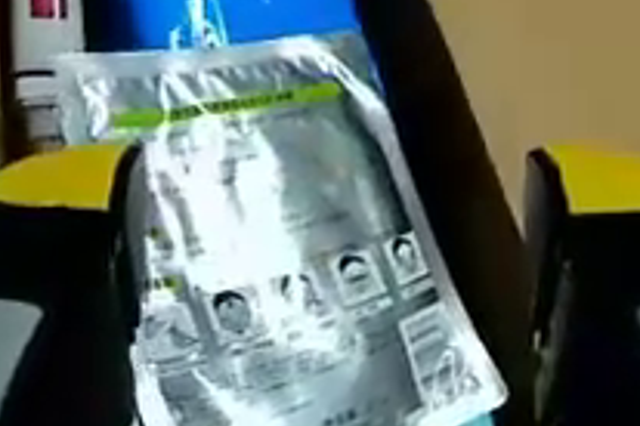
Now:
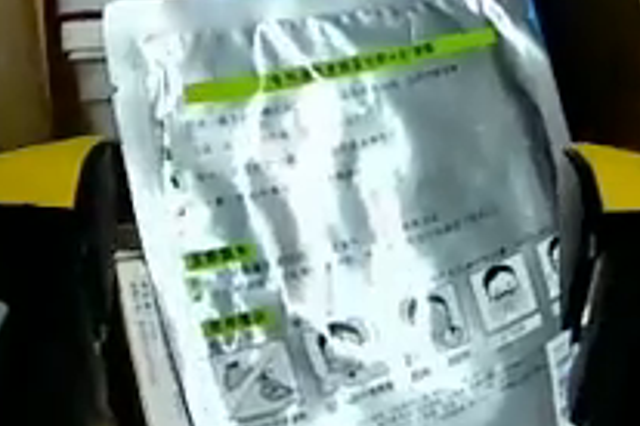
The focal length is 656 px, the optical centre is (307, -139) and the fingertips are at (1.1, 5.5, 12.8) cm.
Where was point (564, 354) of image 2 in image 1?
[417, 333]
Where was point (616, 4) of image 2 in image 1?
[434, 65]
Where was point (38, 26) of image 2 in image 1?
out of view
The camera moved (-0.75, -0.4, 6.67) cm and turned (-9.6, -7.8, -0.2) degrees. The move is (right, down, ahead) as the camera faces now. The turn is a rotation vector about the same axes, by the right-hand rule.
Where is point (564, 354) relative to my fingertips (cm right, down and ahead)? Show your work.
In image 1: (417, 333)
Lens distortion: too large to triangulate
Depth ≈ 13.0 cm
Right of the camera ≈ 7.0 cm
Down from the camera ≈ 13.5 cm
From the fingertips = (right, down, depth) - fingertips = (7.0, 13.5, 13.0) - (1.1, 5.5, 12.8) = (5.9, 8.0, 0.2) cm
Would the fingertips close on that exact spot? no
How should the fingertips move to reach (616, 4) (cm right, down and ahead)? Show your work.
In image 1: (434, 65)
Lens distortion: too large to triangulate
Depth ≈ 16.4 cm
Right of the camera ≈ 8.6 cm
Down from the camera ≈ 4.0 cm
From the fingertips = (right, down, depth) - fingertips = (8.6, 4.0, 16.4) - (1.1, 5.5, 12.8) = (7.5, -1.5, 3.6) cm
Would the fingertips close on that exact spot? no
